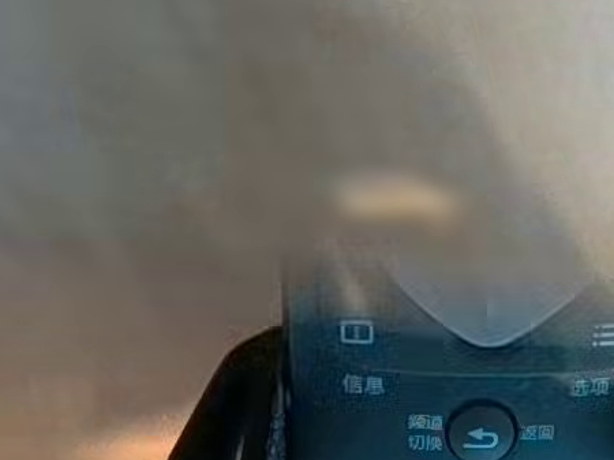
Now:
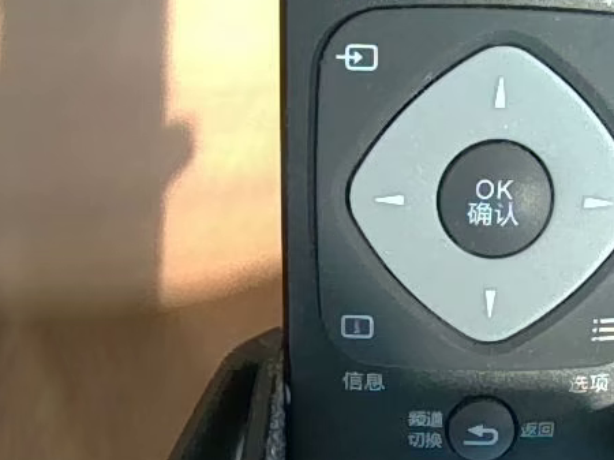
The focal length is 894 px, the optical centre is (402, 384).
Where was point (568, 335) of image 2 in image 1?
moved
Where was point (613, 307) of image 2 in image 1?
moved
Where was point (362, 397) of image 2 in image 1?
moved
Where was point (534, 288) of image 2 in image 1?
moved
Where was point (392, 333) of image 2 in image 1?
moved
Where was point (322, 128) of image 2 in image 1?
moved
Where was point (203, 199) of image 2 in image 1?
hidden
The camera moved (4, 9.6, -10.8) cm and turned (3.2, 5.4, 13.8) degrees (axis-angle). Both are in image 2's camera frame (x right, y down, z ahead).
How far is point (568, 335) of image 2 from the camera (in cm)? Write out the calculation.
Match in image 1: it moved, so can't triangulate
Estimated depth ~ 10.7 cm
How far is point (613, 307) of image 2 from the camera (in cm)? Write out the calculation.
Match in image 1: it moved, so can't triangulate
Estimated depth ~ 10.7 cm
